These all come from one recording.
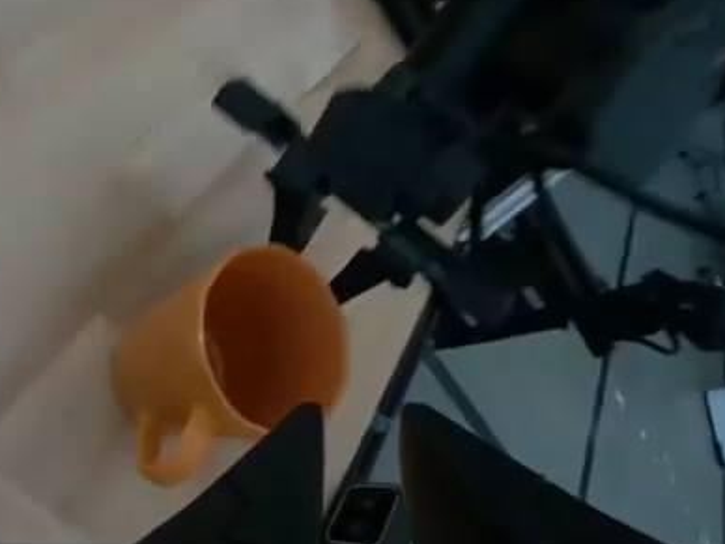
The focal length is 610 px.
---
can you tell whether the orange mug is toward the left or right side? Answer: Left.
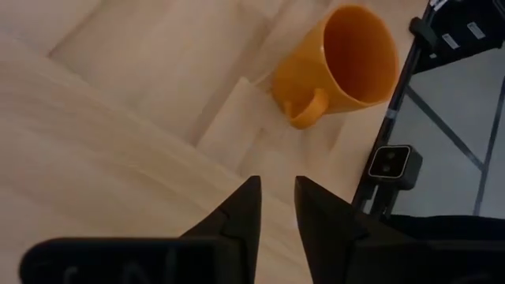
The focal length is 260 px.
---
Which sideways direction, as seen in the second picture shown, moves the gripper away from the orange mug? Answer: Left.
